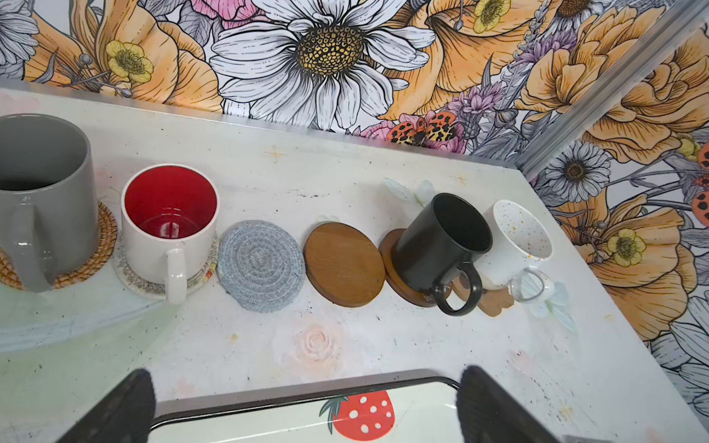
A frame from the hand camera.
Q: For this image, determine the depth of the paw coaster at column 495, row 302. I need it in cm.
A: around 52.9 centimetres
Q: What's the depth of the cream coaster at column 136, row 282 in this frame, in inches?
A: around 12.4 inches
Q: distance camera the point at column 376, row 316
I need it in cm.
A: around 43.0 centimetres
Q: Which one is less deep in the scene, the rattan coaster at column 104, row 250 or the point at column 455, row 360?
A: the rattan coaster at column 104, row 250
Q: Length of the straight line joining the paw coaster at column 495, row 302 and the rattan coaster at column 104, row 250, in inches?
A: around 19.7 inches
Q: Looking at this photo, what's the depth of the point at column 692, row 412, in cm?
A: around 58.8 centimetres
